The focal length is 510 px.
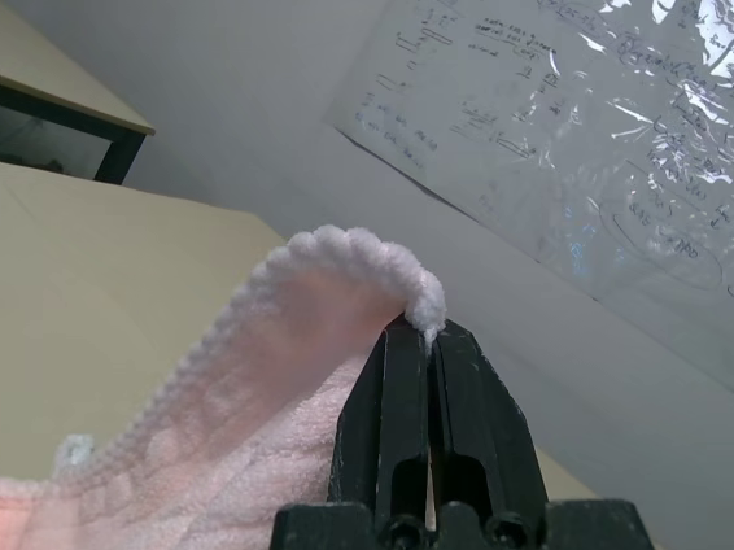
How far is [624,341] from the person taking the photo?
1.236m

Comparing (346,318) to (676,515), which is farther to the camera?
(676,515)

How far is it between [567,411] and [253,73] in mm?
1494

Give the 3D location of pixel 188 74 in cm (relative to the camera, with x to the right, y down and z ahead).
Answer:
(-67.5, -76.2, 195.9)

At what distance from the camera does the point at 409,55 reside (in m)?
1.554

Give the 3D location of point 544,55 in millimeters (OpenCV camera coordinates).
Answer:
(474, -587, 1370)

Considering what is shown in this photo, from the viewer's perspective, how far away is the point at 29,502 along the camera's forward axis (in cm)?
23.7

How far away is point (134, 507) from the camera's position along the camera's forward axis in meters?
0.180

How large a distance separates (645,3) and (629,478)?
3.830 feet

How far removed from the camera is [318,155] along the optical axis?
1.683 meters

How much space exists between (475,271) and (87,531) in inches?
51.00

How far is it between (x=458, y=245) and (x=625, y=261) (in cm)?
42.7

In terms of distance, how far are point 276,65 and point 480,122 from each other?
771 mm

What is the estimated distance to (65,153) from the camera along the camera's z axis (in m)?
2.319

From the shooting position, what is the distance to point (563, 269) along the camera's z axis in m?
1.312

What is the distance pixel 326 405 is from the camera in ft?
0.417

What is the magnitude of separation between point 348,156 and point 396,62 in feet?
1.031

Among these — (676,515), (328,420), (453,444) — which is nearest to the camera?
(453,444)

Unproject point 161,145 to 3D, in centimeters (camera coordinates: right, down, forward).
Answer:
(-80.2, -50.6, 201.7)

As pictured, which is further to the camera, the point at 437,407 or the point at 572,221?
the point at 572,221

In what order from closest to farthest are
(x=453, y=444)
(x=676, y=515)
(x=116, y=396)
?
1. (x=453, y=444)
2. (x=116, y=396)
3. (x=676, y=515)

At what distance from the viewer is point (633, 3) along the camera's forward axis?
128.0 centimetres

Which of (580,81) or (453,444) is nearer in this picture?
(453,444)
